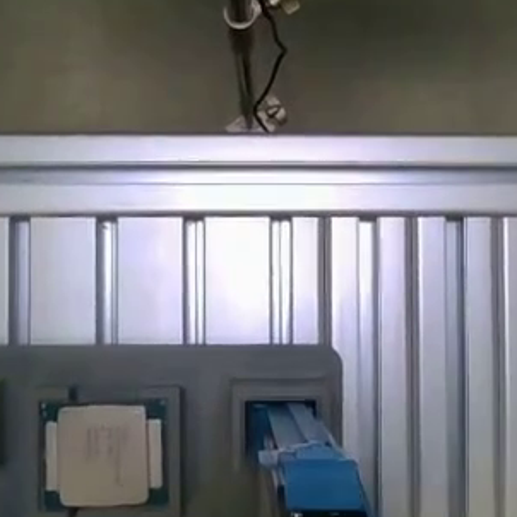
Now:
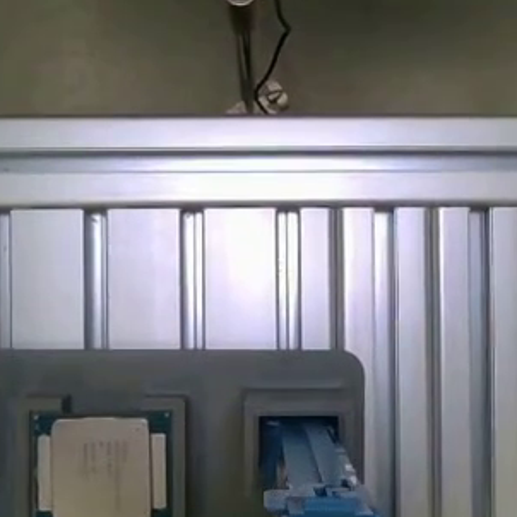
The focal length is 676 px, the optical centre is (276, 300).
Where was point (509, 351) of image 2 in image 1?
[482, 349]
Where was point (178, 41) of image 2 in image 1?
[181, 57]
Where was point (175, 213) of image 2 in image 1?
[178, 221]
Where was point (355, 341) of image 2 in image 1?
[341, 337]
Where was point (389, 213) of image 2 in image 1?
[373, 222]
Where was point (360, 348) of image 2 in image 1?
[346, 343]
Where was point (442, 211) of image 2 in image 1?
[421, 220]
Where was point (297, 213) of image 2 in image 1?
[289, 221]
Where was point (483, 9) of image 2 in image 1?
[477, 27]
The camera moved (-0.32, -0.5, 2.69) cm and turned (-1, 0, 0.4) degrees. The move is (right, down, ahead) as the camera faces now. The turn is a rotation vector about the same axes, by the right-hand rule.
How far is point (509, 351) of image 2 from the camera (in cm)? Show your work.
In image 1: (482, 349)
Lens distortion: small
Without the rotation = (482, 349) rotated by (1, 0, -0.4) degrees = (482, 336)
Disparity in x = 482 − 509 = -27 px
Pixels from centre = 482 − 276 = 206 px
Depth = (focal length × move right − pixels from centre × move ahead) / disparity = (676 × (-0.32) − 206 × 2.69) / (-27) = (-216.32 − 554.14) / (-27) = -770.46 / (-27) = 28.5 cm
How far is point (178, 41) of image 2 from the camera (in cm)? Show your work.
In image 1: (181, 57)
Lens distortion: small
Without the rotation = (181, 57) rotated by (1, 0, -0.4) degrees = (179, 44)
Disparity in y = 44 − 41 = 3 px, too small to triangulate
Estimated depth ≈ 113.3 cm
